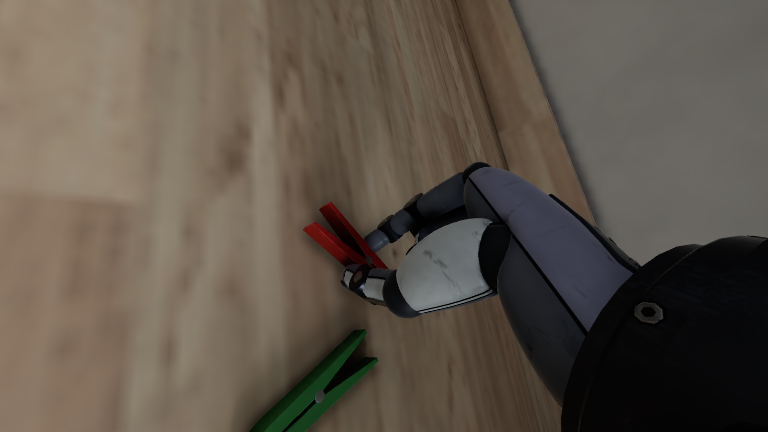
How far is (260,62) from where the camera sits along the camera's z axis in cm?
16.8

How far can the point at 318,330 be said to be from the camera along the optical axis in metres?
0.142

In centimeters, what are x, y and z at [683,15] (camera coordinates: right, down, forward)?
(43.7, -29.2, 40.2)

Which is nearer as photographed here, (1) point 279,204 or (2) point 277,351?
(2) point 277,351

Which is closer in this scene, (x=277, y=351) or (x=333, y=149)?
(x=277, y=351)

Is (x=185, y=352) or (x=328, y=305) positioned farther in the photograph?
(x=328, y=305)

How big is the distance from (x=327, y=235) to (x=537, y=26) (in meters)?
0.641

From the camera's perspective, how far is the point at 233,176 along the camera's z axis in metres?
0.134

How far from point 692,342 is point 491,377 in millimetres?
264

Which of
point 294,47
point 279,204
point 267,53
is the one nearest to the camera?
point 279,204

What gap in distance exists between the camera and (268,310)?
0.416ft

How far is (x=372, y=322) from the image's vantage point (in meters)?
0.170

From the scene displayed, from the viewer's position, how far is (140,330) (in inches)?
3.71

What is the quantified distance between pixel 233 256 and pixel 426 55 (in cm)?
38.6

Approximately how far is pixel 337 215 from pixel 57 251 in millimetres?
100

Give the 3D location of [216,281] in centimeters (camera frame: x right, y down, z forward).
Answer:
(-7.0, 2.7, 11.5)

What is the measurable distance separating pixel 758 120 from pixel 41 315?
64.7cm

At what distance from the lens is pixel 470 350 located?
241 mm

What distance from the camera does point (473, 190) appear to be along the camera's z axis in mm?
100

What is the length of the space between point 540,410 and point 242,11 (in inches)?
17.87

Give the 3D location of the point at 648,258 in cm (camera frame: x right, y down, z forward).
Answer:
(38.4, 6.2, 40.1)

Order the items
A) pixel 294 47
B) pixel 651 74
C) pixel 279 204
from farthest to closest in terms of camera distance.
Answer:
pixel 651 74 → pixel 294 47 → pixel 279 204

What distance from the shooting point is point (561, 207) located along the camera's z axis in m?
0.080
